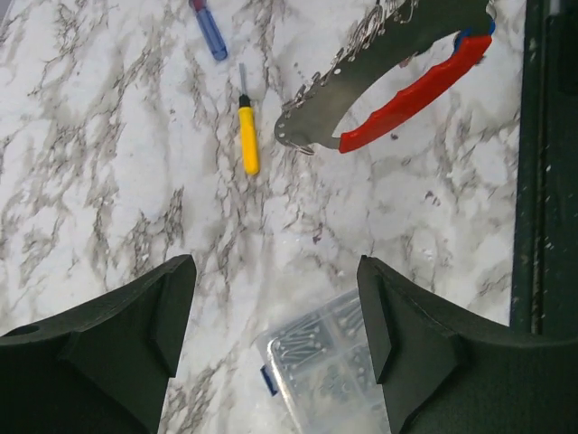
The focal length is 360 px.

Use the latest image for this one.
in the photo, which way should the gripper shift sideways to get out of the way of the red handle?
left
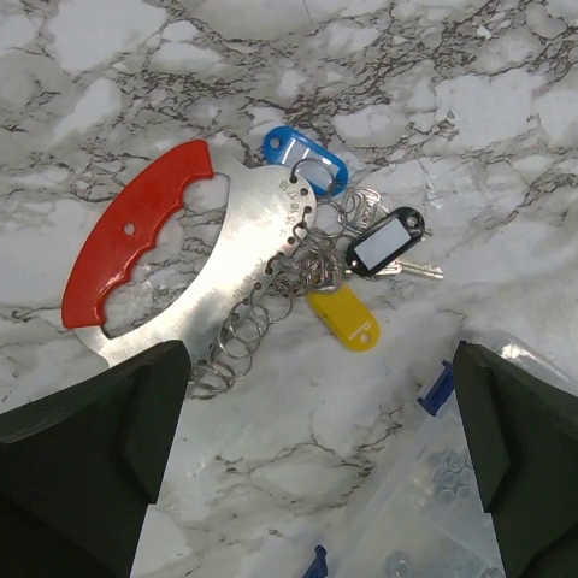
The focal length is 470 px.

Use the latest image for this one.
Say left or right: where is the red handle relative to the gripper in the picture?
left
